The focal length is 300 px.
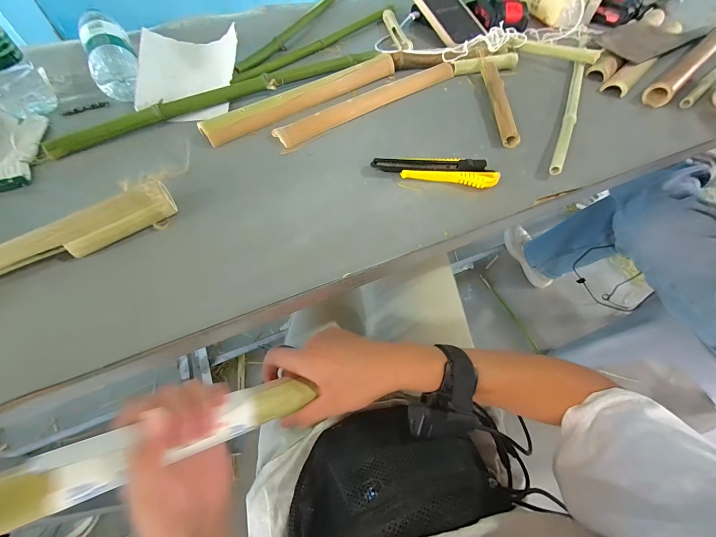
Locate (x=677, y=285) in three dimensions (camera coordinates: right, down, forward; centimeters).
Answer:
(57.7, 3.0, 54.5)

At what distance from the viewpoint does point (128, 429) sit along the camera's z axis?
22.0 centimetres

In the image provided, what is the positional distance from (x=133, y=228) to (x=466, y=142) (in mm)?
416

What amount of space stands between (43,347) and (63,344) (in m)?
0.016

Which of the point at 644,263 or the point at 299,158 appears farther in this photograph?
the point at 644,263

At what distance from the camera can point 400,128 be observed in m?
0.424

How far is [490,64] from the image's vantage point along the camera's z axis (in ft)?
1.598

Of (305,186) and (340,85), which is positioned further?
(340,85)

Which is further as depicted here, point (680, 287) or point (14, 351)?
point (680, 287)

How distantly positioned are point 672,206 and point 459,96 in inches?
17.22

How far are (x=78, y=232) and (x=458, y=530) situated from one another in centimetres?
45.0

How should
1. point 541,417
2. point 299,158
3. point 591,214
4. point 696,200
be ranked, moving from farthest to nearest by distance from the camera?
point 591,214, point 696,200, point 299,158, point 541,417

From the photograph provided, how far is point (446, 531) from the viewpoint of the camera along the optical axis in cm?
27.4

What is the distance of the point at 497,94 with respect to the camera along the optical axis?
0.437 m

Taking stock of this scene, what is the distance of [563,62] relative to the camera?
0.528 m

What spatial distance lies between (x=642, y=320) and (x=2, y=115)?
4.294 ft

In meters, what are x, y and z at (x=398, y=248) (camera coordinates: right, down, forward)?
(0.042, -0.021, 0.316)

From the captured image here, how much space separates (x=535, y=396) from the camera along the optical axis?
13.25 inches

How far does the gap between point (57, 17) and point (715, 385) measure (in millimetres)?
1943

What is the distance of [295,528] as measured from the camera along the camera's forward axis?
0.335m

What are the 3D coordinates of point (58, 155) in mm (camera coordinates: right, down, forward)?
(-373, -140, 375)

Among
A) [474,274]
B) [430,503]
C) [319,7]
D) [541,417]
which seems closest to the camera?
[430,503]

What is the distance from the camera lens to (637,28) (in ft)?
1.877
